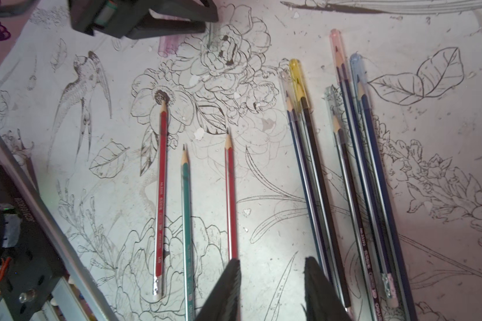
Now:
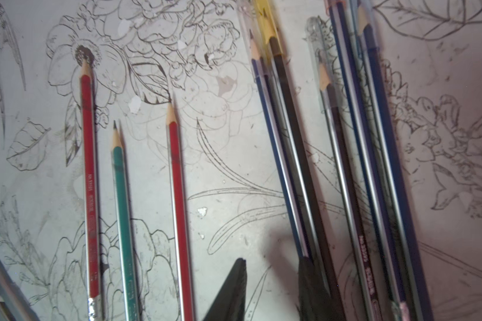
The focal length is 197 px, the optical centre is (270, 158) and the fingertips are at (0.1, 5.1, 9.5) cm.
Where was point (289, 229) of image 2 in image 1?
[310, 225]
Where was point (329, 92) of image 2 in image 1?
[339, 134]
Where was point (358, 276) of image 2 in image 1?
[359, 257]
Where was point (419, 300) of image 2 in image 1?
[400, 274]
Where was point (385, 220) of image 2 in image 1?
[377, 219]
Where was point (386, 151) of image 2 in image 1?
[376, 173]
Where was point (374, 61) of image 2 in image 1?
[368, 116]
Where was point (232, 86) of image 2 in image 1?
[272, 125]
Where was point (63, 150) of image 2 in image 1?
[138, 164]
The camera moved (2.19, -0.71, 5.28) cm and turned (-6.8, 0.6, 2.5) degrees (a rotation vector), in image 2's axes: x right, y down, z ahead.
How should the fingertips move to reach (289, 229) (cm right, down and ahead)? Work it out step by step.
In image 1: (310, 225)
Lens distortion: small
With the camera's turn undone = (310, 225) rotated by (6.8, -0.6, -2.5) degrees = (309, 198)
Parallax in y = 198 − 229 = -31 px
Pixels from centre = 198 − 158 = 40 px
Depth = (focal length × move down − pixels from centre × move ahead) ÷ parallax = (197 × (-0.71) − 40 × 5.28) ÷ (-31) = (-139.87 − 211.2) ÷ (-31) = -351.07 ÷ (-31) = 11.3 cm
Right of the camera ≈ 1.1 cm
Down from the camera ≈ 3.8 cm
From the fingertips = (right, down, depth) − fingertips = (1.1, 3.8, 11.3) − (0.1, 5.1, 9.5) = (1.0, -1.3, 1.8) cm
Is that point where the fingertips would close? no
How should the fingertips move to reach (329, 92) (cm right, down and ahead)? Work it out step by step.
In image 1: (339, 134)
Lens distortion: small, but non-square pixels can throw off triangulation
Depth ≈ 10.0 cm
Right of the camera ≈ 3.0 cm
Down from the camera ≈ -3.1 cm
From the fingertips = (right, down, depth) − fingertips = (3.0, -3.1, 10.0) − (0.1, 5.1, 9.5) = (2.9, -8.2, 0.5) cm
Is that point where the fingertips would close? no
